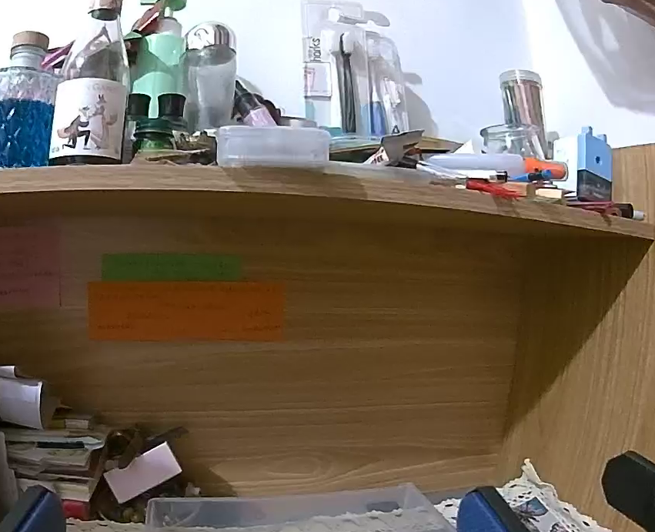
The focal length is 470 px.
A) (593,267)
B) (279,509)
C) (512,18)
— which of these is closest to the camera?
(279,509)

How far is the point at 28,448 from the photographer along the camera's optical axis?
32.1cm

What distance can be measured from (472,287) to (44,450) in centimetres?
50.4

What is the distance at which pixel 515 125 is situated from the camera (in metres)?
0.463

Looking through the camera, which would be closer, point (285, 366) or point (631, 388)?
point (631, 388)

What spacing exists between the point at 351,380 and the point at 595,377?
11.18 inches

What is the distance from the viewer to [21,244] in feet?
1.359

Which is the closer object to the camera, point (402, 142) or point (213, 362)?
point (402, 142)

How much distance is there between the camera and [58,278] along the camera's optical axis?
429mm

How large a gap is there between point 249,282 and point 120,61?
267mm

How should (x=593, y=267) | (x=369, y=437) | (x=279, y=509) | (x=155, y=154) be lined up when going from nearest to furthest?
1. (x=155, y=154)
2. (x=279, y=509)
3. (x=593, y=267)
4. (x=369, y=437)

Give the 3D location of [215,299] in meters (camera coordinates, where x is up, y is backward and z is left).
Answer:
(-0.034, -0.482, 0.116)

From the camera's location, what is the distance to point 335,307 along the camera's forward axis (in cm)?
52.2

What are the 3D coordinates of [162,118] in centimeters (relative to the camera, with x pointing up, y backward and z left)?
(11.2, -31.9, 11.5)

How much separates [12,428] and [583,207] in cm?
53.6

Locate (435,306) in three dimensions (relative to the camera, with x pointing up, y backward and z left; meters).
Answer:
(-0.046, -0.559, -0.130)

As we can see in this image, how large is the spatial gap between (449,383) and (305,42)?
43.2cm

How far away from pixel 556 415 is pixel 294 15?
22.16 inches

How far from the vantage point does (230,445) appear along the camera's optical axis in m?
0.490

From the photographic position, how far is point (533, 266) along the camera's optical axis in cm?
57.2

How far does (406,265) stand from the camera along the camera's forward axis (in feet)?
1.789

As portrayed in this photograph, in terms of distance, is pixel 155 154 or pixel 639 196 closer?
pixel 155 154

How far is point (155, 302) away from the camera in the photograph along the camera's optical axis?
1.518ft
